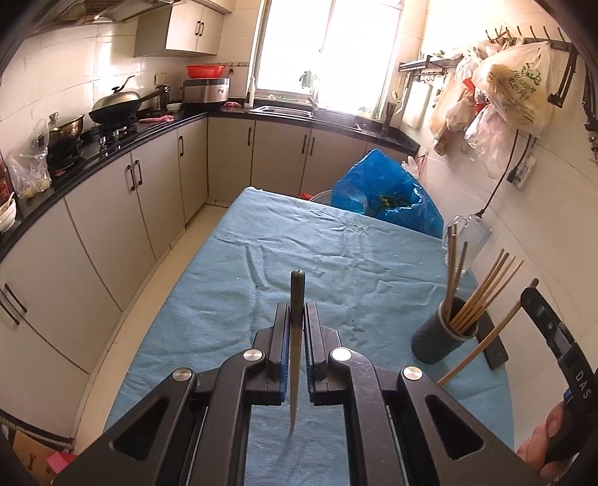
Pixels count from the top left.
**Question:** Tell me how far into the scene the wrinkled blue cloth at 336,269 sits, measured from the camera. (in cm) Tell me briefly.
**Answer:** 45.3 cm, roughly.

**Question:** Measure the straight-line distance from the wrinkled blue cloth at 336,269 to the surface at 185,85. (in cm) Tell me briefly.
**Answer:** Close to 161.0 cm.

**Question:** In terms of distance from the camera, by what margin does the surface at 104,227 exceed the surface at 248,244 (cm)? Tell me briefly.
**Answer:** by 24.6 cm

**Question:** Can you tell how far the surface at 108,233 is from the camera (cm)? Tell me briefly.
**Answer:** It's 73.5 cm away.

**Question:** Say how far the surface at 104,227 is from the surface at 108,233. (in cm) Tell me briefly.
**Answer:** The distance is about 3.6 cm.

